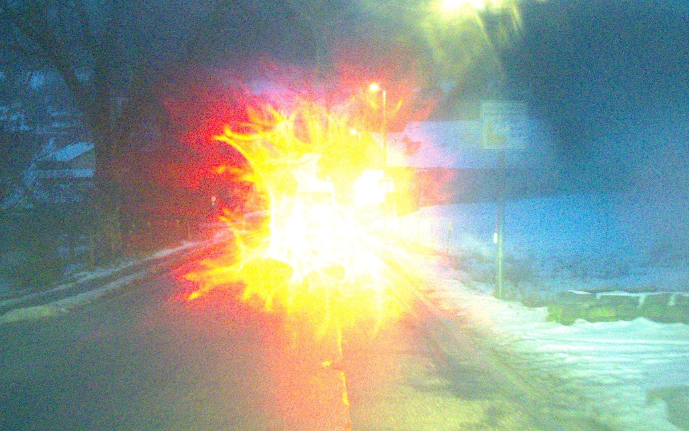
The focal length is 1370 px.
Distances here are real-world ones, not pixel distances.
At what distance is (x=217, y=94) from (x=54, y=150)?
48.2ft

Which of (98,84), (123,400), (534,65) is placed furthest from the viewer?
(98,84)

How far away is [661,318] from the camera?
1485cm

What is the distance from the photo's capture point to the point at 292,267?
33.7 metres

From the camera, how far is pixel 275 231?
33.6 meters

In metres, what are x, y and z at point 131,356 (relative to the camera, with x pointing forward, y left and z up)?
(13.97, 2.17, -1.42)

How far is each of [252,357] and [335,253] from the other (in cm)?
2022

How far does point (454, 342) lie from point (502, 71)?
696 cm

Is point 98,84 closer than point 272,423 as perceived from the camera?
No

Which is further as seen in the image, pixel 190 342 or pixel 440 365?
pixel 190 342

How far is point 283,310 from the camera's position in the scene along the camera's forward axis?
1889 centimetres

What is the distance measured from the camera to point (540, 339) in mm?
14370

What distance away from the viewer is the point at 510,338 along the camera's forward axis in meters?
15.0

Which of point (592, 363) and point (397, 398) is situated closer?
point (397, 398)

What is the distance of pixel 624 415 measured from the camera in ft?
30.7

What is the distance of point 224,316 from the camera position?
18135mm

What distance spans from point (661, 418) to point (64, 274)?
91.1ft

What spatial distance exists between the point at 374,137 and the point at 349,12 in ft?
87.0

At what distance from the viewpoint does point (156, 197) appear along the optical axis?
59.8 m

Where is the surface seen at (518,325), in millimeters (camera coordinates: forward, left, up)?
(15645, -1985, -1242)

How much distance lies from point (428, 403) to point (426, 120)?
62.1m

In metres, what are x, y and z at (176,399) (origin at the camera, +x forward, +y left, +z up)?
(10.58, 1.30, -1.41)

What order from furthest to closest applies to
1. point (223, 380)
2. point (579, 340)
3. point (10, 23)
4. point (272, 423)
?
1. point (10, 23)
2. point (579, 340)
3. point (223, 380)
4. point (272, 423)
